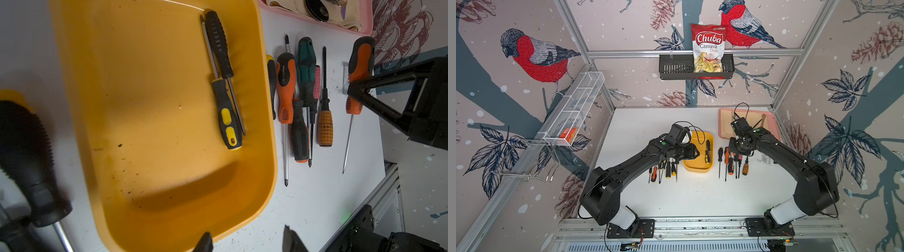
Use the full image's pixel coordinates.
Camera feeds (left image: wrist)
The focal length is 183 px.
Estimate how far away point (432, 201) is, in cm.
54.6
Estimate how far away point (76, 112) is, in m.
0.113
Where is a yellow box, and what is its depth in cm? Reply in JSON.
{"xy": [158, 116], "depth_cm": 19.4}
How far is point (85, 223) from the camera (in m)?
0.164
